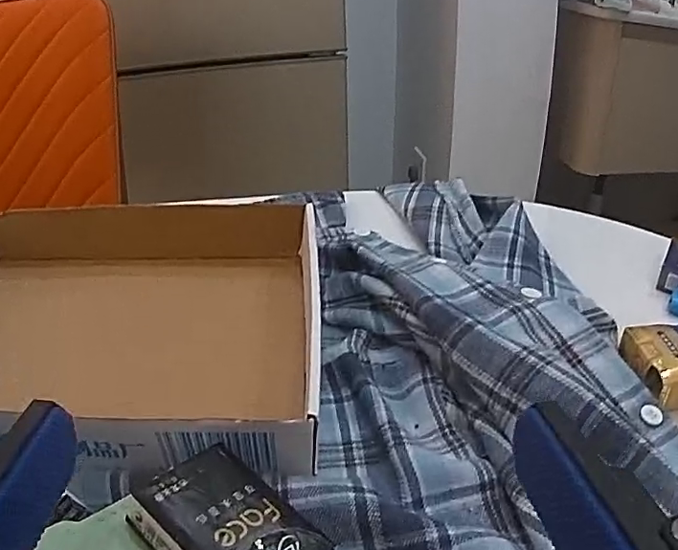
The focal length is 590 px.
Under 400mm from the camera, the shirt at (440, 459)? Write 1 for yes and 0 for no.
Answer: 1
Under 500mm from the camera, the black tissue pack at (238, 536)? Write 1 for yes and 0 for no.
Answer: 1
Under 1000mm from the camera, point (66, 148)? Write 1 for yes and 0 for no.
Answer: 1
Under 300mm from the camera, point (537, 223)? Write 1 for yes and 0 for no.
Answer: 0
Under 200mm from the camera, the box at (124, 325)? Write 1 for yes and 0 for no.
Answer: 0
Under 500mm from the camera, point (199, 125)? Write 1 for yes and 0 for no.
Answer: 0
